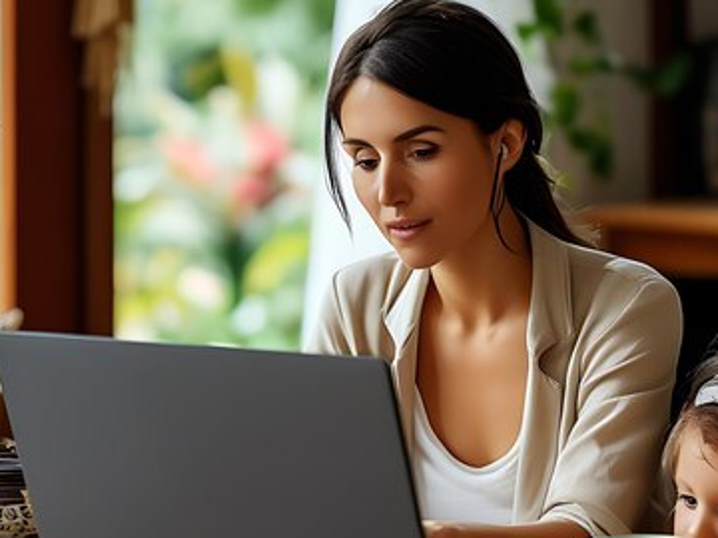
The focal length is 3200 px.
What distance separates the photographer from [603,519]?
291 cm

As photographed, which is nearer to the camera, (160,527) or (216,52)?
(160,527)

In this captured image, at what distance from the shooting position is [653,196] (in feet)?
19.7

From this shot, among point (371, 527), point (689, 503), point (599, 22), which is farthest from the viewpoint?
point (599, 22)

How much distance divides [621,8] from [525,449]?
9.52ft

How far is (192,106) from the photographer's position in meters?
6.20

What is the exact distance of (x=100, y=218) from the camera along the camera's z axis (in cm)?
520

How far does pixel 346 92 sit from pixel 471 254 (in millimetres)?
237

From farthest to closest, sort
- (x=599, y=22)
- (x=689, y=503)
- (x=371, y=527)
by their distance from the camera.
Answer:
(x=599, y=22)
(x=689, y=503)
(x=371, y=527)

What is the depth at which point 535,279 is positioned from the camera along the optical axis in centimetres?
309

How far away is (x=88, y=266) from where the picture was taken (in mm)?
5213

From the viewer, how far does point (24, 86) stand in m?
5.00

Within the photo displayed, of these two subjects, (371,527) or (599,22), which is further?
(599,22)

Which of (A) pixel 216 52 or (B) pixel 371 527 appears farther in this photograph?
(A) pixel 216 52

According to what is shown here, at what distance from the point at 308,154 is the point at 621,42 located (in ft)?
2.68

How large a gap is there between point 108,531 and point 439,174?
1.87 ft

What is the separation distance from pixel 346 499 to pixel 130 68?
9.64ft

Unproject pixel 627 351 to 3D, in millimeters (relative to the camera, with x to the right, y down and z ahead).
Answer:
(254, 78, 3030)

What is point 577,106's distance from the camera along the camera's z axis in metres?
5.55

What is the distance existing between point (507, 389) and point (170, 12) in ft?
10.2

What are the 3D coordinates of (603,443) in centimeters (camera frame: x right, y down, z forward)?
(23, 16, 297)

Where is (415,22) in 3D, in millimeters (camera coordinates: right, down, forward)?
(53, -230, 2983)

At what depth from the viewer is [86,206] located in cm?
520
